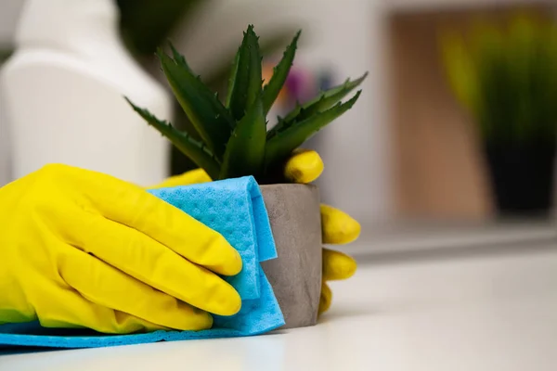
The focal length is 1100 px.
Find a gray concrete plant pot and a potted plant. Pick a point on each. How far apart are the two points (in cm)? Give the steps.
Gray concrete plant pot: at (296, 250), depth ≈ 58.2 cm
Potted plant: at (259, 159), depth ≈ 58.7 cm
Gap in the image plane ≈ 5.3 cm
Depth gap = 58.7 - 58.2 = 0.5 cm
Distance = sqrt(gap in the image plane^2 + depth gap^2) = sqrt(5.3^2 + 0.5^2) = 5.3 cm
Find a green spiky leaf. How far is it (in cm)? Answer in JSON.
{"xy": [198, 103], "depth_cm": 58.9}
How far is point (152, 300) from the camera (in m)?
0.544
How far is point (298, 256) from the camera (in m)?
0.582
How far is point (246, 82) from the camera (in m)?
0.602
